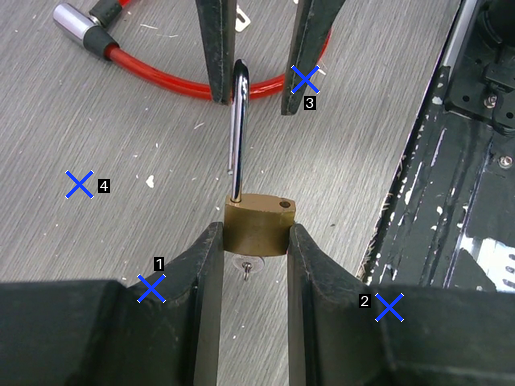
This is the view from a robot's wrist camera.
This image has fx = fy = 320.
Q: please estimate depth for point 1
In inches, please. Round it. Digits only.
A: 3
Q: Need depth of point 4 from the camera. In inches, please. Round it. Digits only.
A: 11
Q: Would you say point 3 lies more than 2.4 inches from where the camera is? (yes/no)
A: Yes
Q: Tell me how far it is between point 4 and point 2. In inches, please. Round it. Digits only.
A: 11
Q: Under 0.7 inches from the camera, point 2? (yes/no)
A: No
